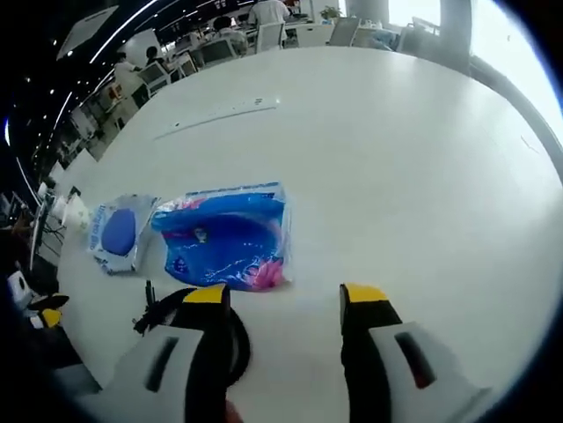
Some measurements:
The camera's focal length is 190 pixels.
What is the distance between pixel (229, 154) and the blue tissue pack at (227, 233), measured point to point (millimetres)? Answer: 134 mm
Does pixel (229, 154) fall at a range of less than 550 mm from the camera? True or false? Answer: True
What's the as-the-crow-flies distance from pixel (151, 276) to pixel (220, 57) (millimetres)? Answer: 2376 mm
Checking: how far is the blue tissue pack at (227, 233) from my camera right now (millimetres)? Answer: 153 mm
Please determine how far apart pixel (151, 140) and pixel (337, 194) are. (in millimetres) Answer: 440 mm
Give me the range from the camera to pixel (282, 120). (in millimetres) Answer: 264 mm
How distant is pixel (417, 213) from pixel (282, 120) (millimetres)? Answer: 224 mm
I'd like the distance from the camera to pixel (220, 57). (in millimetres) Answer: 1551 mm
